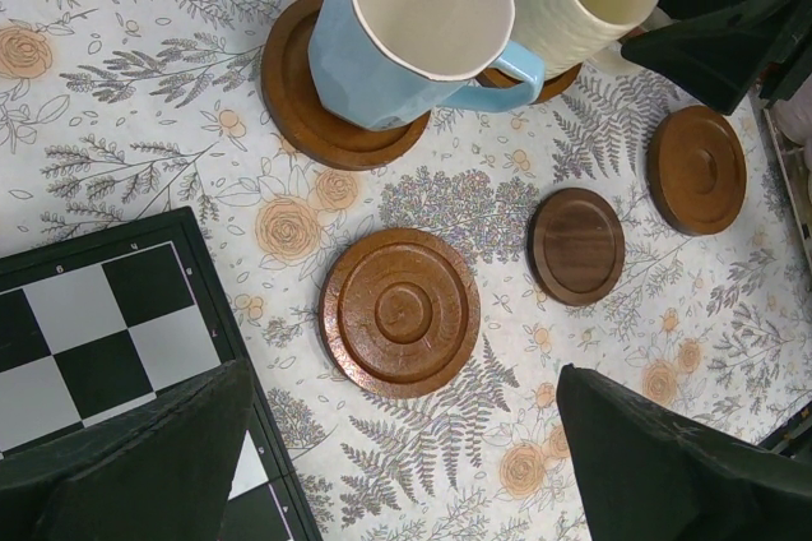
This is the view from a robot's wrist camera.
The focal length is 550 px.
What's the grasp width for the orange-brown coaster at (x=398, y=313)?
~10.8 centimetres

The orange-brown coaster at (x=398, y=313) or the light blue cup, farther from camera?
the orange-brown coaster

